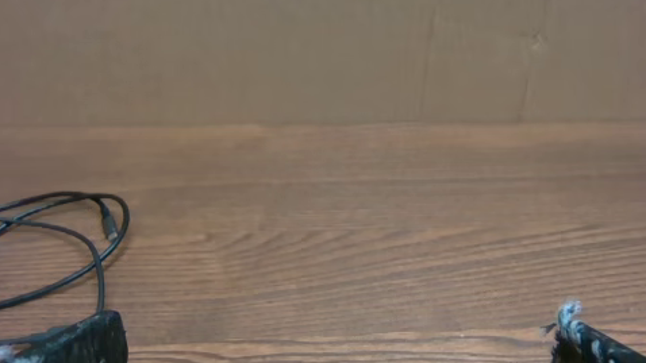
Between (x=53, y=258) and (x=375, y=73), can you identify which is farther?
(x=375, y=73)

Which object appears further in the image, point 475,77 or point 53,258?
point 475,77

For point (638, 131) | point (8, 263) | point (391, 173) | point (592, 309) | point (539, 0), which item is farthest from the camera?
point (638, 131)

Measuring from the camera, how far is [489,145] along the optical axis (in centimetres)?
55.4

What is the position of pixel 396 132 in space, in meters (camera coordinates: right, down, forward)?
(0.100, -0.066, 0.590)

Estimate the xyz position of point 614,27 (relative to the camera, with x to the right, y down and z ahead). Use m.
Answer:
(0.392, -0.207, 0.565)

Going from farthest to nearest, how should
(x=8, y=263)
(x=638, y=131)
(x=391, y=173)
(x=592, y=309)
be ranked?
(x=638, y=131) > (x=391, y=173) > (x=8, y=263) > (x=592, y=309)

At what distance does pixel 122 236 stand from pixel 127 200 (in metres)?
0.074

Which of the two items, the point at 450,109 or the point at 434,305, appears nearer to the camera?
the point at 434,305

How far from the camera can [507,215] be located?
41.9 centimetres

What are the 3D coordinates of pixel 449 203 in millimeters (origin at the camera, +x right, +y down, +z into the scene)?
(129, 22, 439)

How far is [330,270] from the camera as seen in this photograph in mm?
357

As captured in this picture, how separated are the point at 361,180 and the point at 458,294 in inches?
7.36

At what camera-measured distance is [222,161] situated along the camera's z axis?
52.5 centimetres

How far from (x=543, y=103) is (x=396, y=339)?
1.553 feet

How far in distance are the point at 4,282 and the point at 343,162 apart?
1.098ft

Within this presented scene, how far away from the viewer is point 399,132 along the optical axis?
590 mm

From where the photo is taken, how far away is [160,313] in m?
0.321

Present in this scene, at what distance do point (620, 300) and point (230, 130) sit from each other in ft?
1.573

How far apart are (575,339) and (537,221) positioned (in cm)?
35.9

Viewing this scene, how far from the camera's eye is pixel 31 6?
1.791 feet

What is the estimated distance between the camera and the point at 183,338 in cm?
30.1

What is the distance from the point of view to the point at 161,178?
49.1 cm
